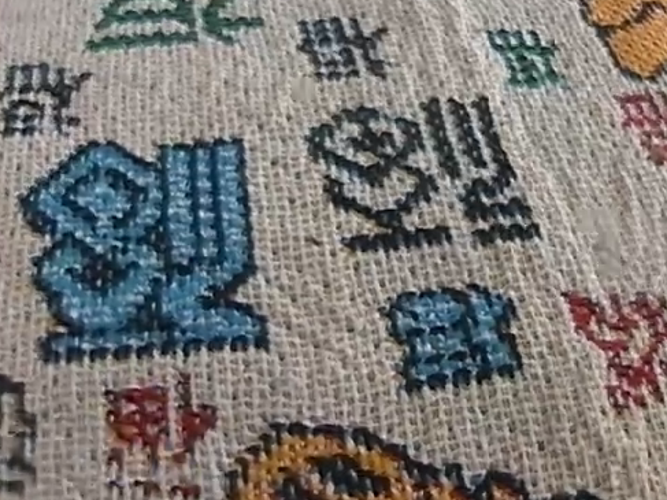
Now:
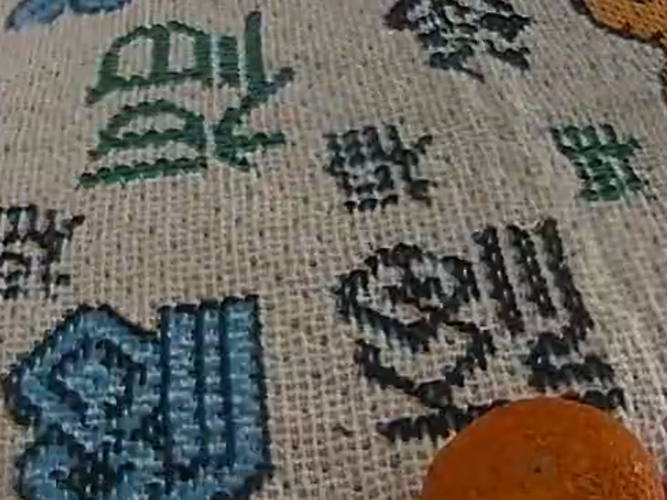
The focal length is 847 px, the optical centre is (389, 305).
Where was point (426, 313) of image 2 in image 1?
[381, 158]
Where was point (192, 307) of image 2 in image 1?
[187, 146]
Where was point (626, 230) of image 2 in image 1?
[545, 111]
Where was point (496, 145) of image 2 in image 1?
[441, 39]
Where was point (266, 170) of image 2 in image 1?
[248, 45]
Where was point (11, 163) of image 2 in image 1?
[22, 30]
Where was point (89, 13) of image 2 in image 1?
out of view
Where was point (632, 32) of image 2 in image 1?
out of view
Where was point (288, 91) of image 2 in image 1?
out of view
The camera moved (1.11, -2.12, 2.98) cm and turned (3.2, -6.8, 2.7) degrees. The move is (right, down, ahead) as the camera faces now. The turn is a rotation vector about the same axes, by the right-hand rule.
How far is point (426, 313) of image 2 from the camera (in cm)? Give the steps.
In image 1: (381, 158)
Lens distortion: small
Corrected for the turn = (381, 158) rotated by (-3.2, 6.8, -2.7) degrees = (476, 204)
Parallax in y = 204 − 313 = -109 px
Pixels from centre = 204 − 305 = -101 px
Depth = (focal length × move down − pixels from centre × move ahead) / parallax = (847 × (-2.12) − (-101) × 2.98) / (-109) = (-1795.64 − (-300.98)) / (-109) = -1494.66 / (-109) = 13.7 cm
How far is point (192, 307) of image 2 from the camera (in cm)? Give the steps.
In image 1: (187, 146)
Lens distortion: too large to triangulate
Estimated depth ≈ 13.8 cm
